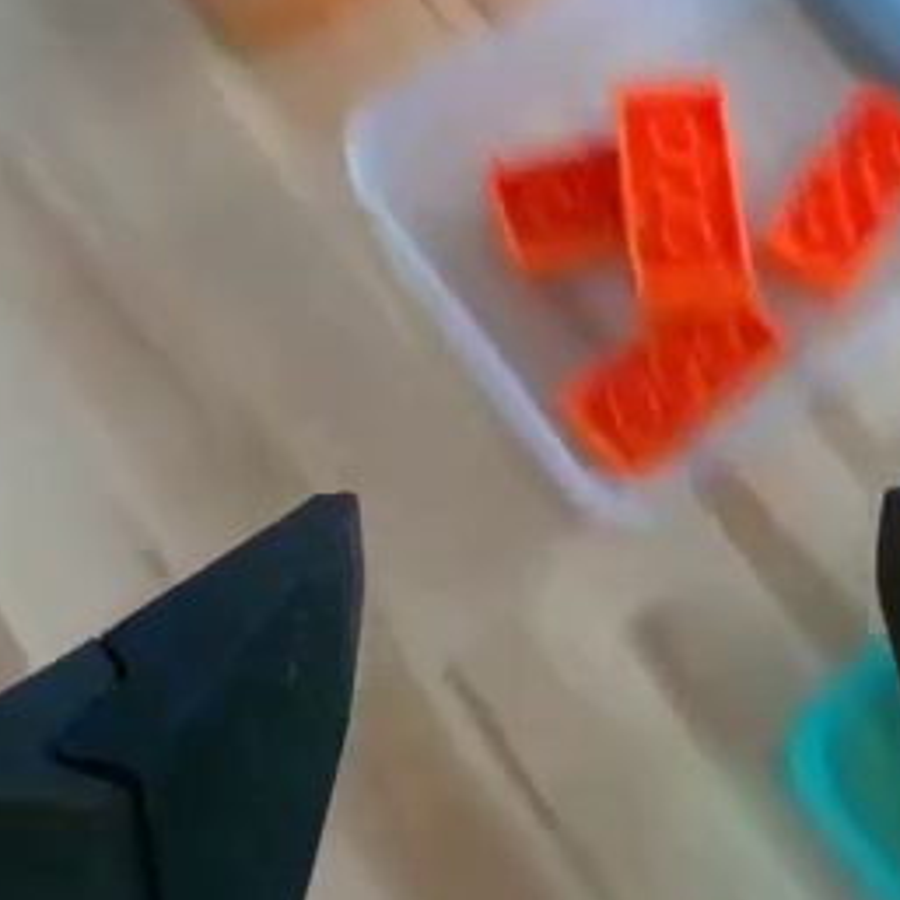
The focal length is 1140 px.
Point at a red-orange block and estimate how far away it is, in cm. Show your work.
Position in the image: (866, 176)
Endpoints: (810, 164), (896, 223)
Apparent size = √((896 - 810)² + (223 - 164)²) = 104 px
Real size ≈ 3.3 cm
Distance from the camera = focal length · real size / apparent size = 1140 · 3.3 / 104 = 36.2 cm
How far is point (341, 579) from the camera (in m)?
0.094
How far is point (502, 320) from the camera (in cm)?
35.2
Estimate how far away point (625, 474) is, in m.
0.331
